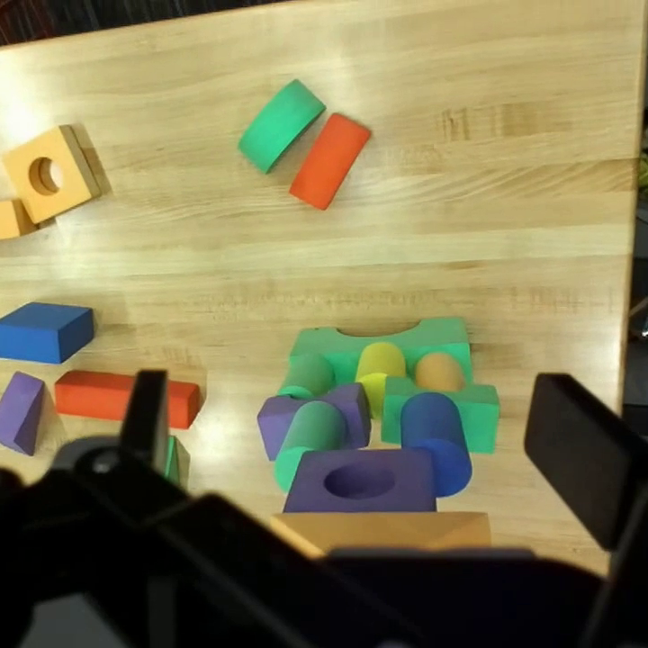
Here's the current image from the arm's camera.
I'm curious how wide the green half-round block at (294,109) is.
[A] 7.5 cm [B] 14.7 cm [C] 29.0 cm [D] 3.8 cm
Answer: D
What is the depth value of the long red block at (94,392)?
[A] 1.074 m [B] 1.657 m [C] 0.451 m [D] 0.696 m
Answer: D
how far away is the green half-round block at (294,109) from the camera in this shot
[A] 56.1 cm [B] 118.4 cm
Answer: A
